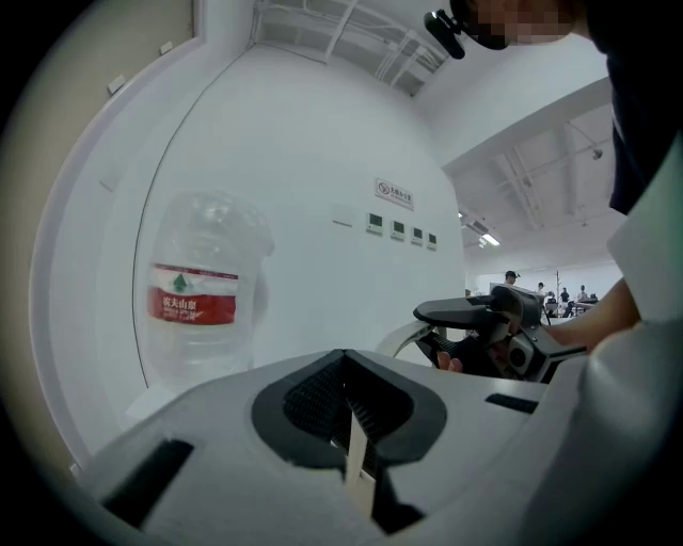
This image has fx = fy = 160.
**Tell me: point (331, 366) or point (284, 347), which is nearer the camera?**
Point (331, 366), I think.

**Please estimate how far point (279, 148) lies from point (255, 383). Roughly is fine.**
roughly 782 millimeters

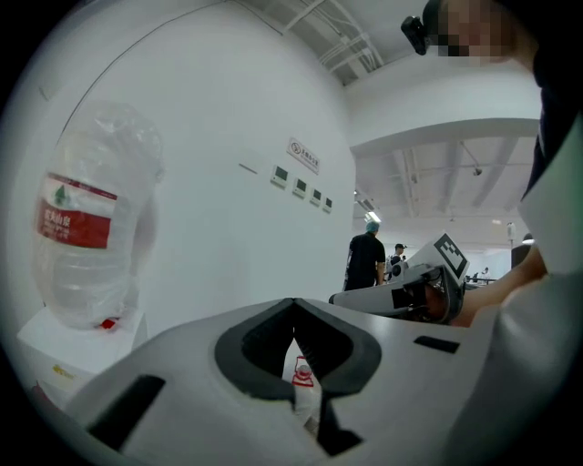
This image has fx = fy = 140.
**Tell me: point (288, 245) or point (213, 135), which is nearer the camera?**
Point (213, 135), I think.

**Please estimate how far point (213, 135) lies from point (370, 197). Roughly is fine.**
roughly 4951 millimeters

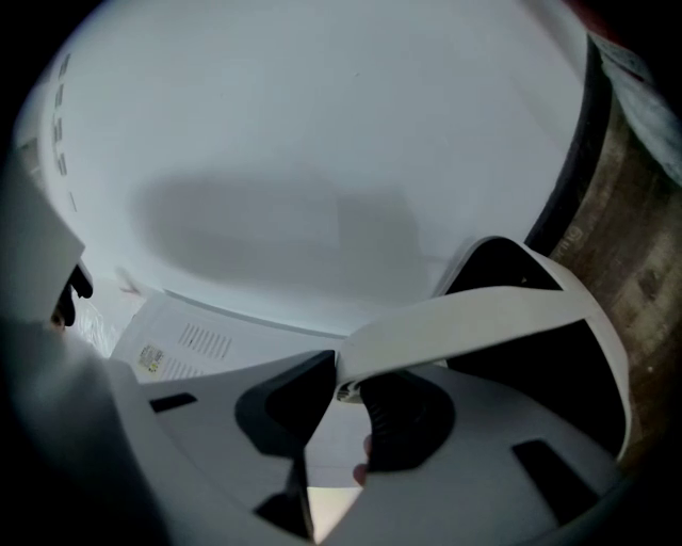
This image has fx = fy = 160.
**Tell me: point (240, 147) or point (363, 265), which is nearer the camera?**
Point (240, 147), I think.

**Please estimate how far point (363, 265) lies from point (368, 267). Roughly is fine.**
roughly 7 millimeters

